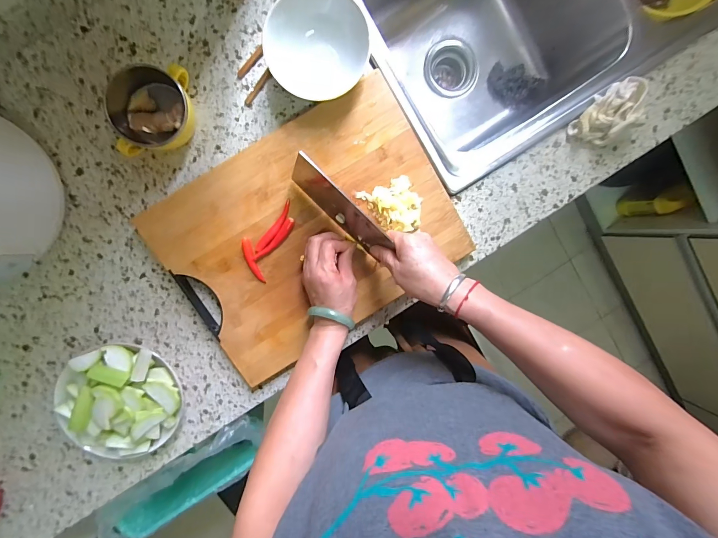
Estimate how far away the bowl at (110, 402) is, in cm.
47.7
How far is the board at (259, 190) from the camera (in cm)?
48.3
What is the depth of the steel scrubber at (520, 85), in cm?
69.3
